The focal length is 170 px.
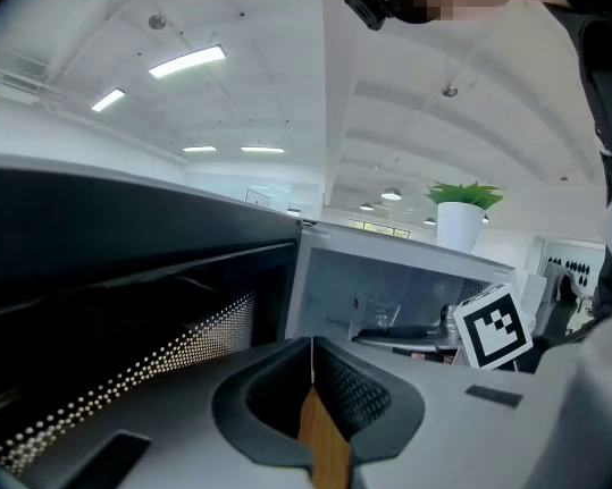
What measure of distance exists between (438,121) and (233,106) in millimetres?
4942

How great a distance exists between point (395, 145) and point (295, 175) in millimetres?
3417

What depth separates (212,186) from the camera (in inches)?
228.07

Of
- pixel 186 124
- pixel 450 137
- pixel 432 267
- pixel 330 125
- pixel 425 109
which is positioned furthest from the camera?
pixel 186 124

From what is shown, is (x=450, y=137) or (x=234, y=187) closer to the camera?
(x=450, y=137)

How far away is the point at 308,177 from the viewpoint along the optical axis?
19.755 ft

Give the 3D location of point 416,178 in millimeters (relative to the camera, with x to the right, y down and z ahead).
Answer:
(3954, -2439, 5386)

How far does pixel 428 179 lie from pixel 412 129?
2.607 meters

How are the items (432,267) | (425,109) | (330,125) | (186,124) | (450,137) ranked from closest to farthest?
(432,267) → (330,125) → (425,109) → (450,137) → (186,124)

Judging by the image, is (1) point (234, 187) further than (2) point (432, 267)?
Yes

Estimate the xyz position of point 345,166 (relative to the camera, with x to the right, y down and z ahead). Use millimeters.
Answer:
(1421, -2864, 5884)

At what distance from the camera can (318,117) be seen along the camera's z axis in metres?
3.958

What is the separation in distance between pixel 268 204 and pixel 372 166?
3873 millimetres

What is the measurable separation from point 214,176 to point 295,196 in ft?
10.528

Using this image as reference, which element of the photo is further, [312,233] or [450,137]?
[450,137]

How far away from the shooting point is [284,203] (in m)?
6.136

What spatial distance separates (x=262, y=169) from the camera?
5.886 meters

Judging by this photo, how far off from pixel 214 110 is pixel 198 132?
5.377 feet

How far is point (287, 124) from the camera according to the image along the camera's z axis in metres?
4.454

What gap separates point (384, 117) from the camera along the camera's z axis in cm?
327.2

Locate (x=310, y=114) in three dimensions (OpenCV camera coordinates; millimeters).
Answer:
(92, -3380, 3873)

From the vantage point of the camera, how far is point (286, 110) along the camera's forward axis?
3.826 metres

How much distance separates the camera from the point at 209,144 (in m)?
5.381
